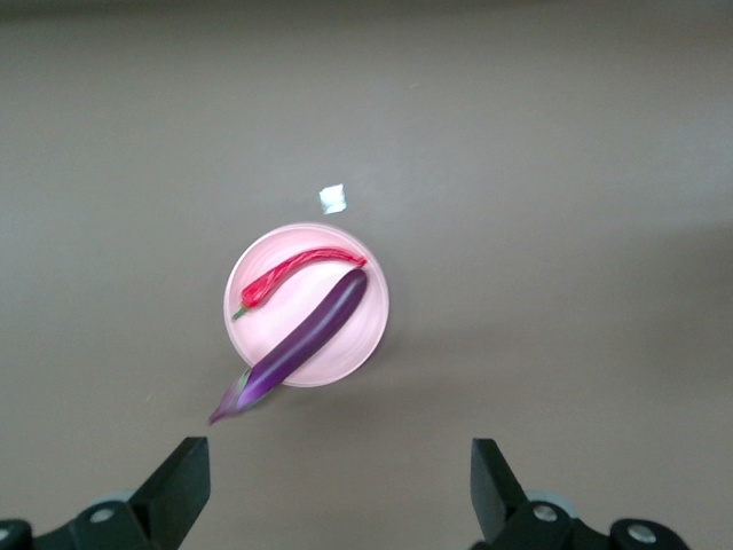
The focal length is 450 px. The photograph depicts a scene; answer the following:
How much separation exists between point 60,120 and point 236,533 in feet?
1.894

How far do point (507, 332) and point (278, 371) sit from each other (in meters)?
0.291

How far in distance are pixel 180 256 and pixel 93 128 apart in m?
0.192

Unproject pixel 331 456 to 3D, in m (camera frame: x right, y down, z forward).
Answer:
(-0.050, 0.231, 0.579)

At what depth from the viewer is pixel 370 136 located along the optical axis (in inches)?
21.93

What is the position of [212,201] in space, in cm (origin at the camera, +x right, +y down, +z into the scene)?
(-19.9, -10.0, 56.0)

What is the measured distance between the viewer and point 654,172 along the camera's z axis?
0.562 m

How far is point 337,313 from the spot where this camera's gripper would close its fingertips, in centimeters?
36.9

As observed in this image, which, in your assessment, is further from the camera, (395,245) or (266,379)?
(395,245)

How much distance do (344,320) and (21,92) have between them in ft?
1.620

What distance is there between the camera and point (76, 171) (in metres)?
0.556

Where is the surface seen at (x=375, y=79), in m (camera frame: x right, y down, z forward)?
(0.006, -0.251, 0.553)

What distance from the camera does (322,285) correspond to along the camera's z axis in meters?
0.560

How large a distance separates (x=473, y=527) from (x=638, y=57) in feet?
2.106

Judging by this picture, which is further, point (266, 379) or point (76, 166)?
point (76, 166)

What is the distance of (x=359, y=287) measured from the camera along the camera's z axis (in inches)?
21.14

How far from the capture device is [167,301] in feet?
1.858

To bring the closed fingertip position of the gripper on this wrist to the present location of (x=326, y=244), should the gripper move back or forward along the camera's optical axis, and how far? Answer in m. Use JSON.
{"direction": "forward", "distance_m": 0.384}

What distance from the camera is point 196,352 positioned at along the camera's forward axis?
0.570 meters

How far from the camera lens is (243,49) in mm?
550

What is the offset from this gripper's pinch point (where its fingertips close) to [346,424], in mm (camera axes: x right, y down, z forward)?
(-20, 126, 412)

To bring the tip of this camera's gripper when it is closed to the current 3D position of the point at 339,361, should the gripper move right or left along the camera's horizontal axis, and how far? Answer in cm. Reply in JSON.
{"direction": "left", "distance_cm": 2.8}

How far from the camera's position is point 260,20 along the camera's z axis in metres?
0.549

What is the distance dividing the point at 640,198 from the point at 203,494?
605 millimetres
